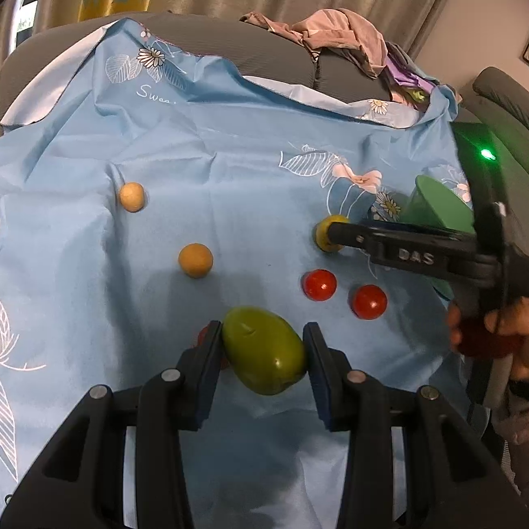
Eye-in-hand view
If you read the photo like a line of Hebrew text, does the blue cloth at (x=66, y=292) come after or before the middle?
after
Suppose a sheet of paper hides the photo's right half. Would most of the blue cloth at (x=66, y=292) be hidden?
no
